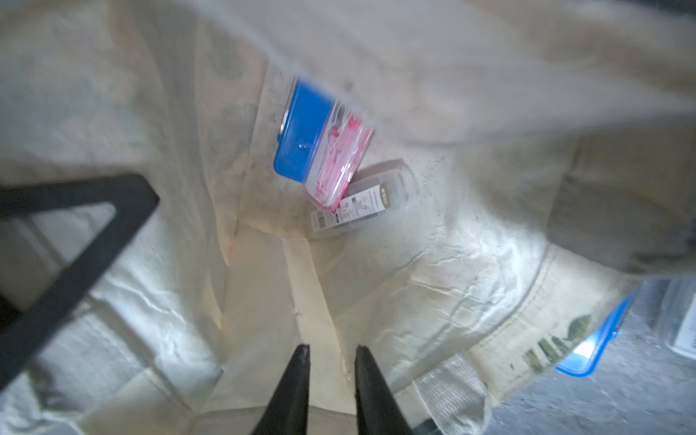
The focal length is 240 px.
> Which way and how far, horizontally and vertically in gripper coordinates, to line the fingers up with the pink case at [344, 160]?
0.003m to the right, then 0.027m up
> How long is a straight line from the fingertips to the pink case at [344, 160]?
0.180m
